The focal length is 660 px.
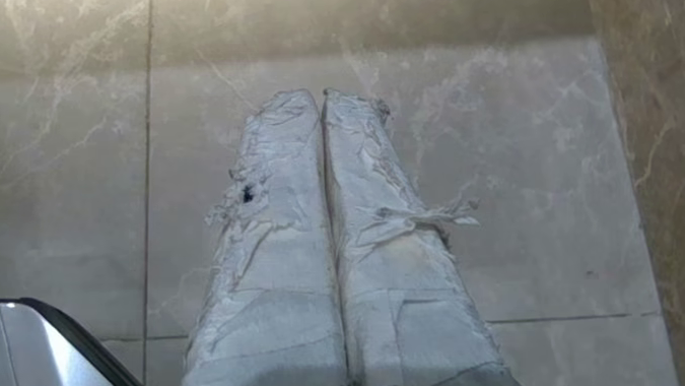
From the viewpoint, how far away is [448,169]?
0.79 meters

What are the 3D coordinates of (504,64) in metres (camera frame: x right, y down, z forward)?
(0.196, -0.159, 0.828)

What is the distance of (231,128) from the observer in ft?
2.60

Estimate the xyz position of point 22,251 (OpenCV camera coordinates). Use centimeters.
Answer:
(-37.8, 7.0, 73.7)

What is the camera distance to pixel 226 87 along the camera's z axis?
80.6 centimetres

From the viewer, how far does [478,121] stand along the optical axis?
0.81 metres

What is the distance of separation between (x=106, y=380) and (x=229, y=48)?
1.530 feet

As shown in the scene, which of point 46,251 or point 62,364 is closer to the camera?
point 62,364

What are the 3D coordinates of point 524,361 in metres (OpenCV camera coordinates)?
(0.188, 0.176, 0.730)

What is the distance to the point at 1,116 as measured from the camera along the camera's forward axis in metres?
0.78

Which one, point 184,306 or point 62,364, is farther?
point 184,306

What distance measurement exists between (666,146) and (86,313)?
2.135 feet

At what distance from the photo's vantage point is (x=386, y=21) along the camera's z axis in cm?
84.1

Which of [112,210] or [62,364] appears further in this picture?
[112,210]

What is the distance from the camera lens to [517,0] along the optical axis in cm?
85.7

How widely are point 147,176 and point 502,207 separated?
0.42m

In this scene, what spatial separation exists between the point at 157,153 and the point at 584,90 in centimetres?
52.0

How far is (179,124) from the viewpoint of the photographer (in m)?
0.79

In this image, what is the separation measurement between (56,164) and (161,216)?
0.15 m

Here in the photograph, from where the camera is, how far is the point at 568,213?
77.4 centimetres

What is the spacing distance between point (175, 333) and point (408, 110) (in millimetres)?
379
